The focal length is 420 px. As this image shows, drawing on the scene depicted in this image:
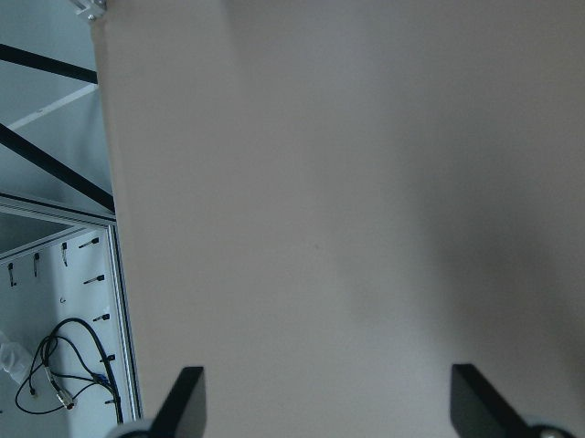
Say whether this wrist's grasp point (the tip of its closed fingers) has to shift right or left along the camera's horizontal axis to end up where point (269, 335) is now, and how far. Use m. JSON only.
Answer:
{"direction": "left", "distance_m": 0.043}

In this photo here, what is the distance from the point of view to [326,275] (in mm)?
469

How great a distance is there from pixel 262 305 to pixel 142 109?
314 millimetres

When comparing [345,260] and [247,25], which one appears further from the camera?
[247,25]

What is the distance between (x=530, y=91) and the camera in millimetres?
434

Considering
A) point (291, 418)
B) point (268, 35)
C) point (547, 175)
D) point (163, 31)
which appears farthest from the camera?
point (163, 31)

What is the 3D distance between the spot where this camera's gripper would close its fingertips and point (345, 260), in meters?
0.31

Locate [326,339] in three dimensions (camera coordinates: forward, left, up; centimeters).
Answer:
(45.8, -3.3, -13.2)

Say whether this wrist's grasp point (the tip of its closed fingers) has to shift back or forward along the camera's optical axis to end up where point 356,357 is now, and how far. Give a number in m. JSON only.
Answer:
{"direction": "forward", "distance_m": 0.286}

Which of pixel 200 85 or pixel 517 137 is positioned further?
pixel 200 85

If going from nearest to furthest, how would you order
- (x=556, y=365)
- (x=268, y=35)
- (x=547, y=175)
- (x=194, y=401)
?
(x=194, y=401), (x=556, y=365), (x=547, y=175), (x=268, y=35)

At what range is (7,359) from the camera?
1.43 m

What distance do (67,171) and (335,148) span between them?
1186 millimetres

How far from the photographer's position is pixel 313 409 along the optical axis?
1.477 ft

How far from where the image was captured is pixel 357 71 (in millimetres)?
492

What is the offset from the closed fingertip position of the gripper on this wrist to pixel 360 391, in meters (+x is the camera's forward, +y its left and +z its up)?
(0.279, -0.055, -0.121)

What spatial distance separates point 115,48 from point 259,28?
0.22m

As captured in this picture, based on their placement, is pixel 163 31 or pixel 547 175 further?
pixel 163 31

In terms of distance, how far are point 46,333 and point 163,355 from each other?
1190mm

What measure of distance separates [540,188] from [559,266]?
0.08m

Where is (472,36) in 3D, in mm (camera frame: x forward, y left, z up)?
(460, -191, 198)

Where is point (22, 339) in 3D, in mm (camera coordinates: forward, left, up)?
(1472, 959, -426)

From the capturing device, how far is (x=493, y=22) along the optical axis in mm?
455

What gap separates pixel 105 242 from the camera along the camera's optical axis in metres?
1.42

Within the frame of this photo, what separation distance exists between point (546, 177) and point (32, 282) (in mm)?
1626

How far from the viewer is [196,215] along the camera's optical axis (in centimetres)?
52.7

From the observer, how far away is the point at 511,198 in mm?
425
